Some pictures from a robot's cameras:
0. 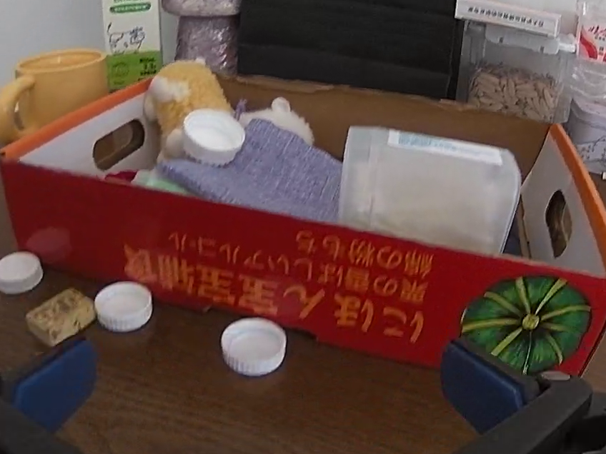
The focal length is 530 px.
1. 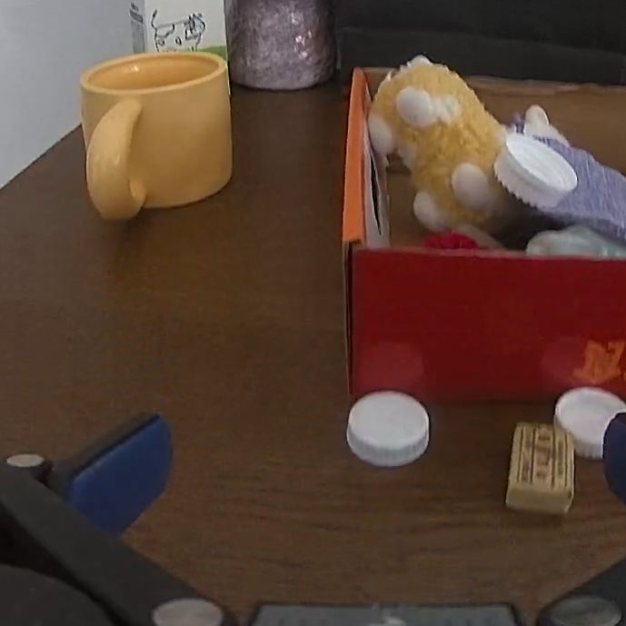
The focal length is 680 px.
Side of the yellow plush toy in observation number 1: right.
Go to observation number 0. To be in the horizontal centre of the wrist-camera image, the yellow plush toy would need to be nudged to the right.
